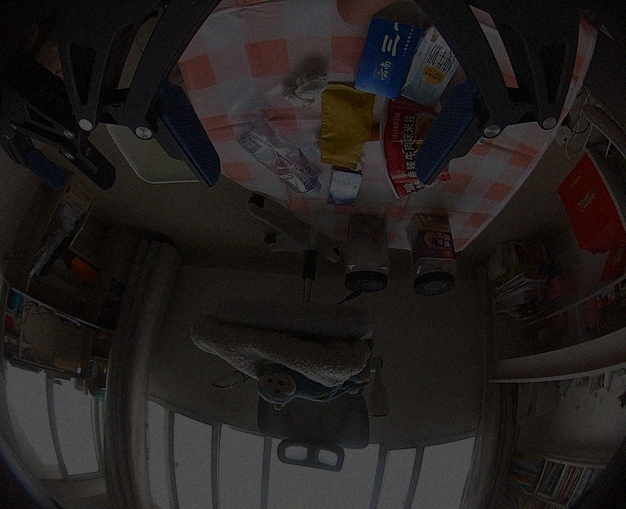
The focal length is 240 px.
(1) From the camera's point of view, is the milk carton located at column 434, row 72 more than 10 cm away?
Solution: Yep
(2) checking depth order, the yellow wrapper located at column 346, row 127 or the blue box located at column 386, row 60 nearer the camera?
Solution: blue box
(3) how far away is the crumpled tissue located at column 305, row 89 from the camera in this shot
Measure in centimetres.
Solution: 25
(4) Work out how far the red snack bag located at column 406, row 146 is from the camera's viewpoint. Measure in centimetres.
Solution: 27
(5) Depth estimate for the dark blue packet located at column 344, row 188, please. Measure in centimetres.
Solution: 44
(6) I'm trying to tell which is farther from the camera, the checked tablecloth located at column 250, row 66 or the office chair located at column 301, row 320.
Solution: office chair
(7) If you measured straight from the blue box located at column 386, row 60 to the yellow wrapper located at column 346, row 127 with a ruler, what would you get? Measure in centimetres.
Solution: 12
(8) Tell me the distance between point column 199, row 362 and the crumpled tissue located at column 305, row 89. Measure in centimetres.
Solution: 152
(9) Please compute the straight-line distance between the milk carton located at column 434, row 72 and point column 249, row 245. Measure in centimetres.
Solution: 127
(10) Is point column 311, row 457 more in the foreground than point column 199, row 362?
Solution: Yep
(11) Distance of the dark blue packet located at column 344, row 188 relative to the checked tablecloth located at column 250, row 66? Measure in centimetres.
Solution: 27
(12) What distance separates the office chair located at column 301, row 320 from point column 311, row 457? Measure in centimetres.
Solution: 84
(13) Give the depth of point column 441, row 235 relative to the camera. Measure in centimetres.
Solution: 49
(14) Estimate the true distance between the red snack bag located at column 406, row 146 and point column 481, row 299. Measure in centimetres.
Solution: 131
